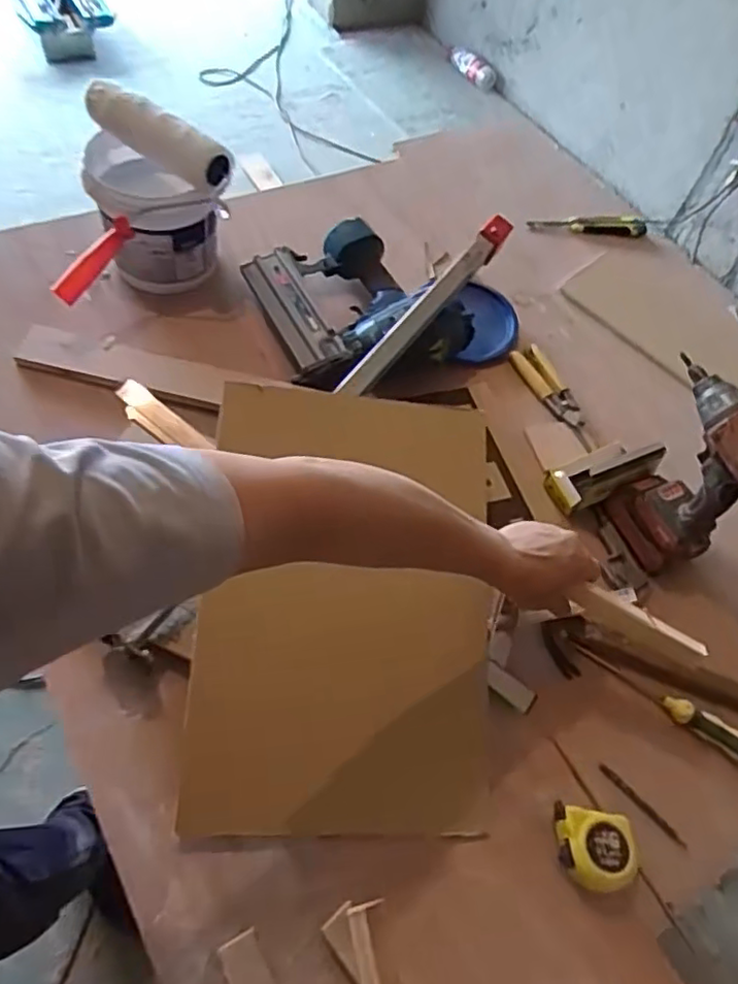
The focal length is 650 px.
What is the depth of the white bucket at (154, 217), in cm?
86.2
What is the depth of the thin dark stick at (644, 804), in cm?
67.5
